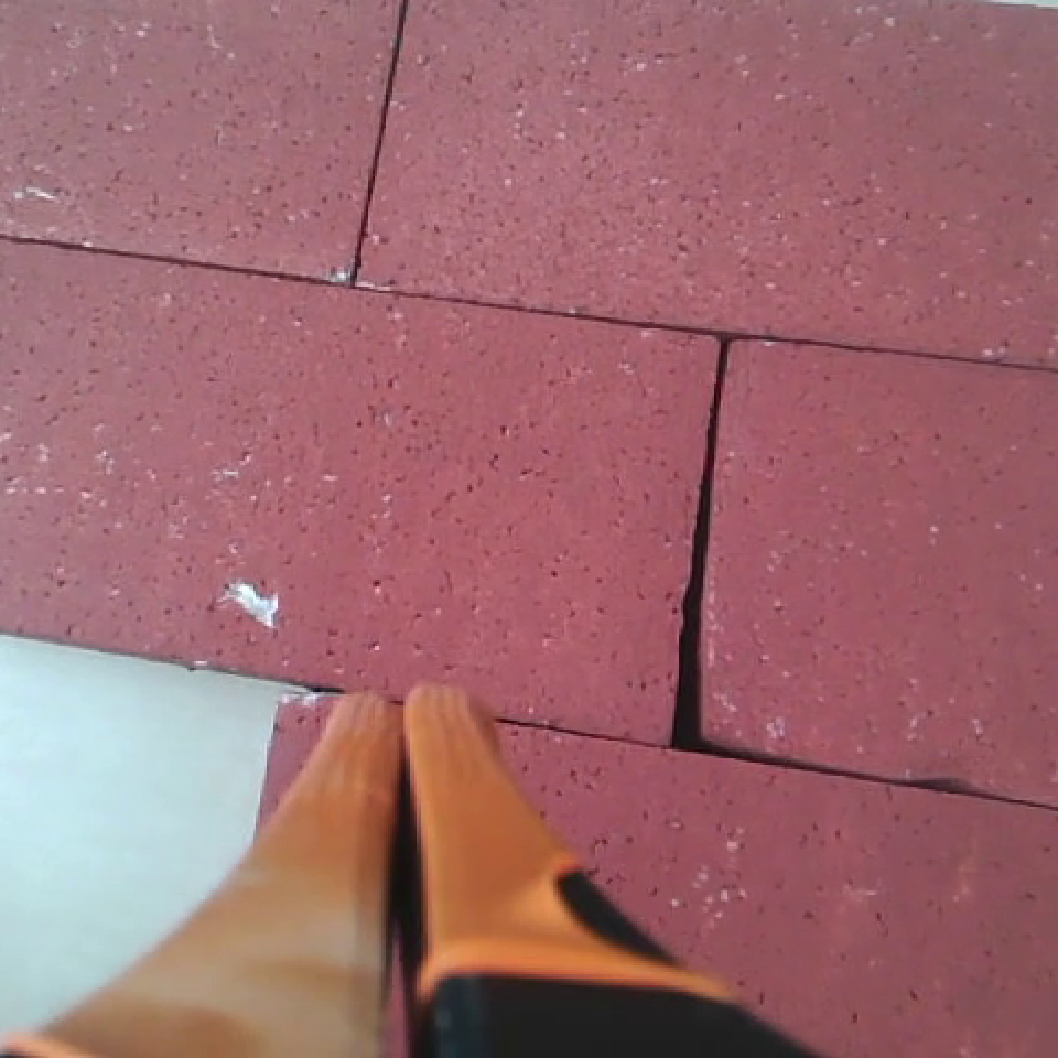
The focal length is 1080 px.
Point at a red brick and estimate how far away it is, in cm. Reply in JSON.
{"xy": [913, 574], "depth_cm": 29.5}
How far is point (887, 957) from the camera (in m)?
0.274
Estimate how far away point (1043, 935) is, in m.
0.273
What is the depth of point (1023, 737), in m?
0.283
